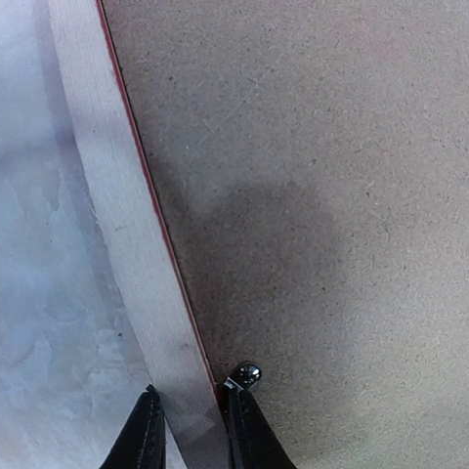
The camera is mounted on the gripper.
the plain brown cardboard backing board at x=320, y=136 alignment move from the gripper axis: right 1.4 in and up 2.9 in
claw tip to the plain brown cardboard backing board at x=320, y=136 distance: 3.4 in
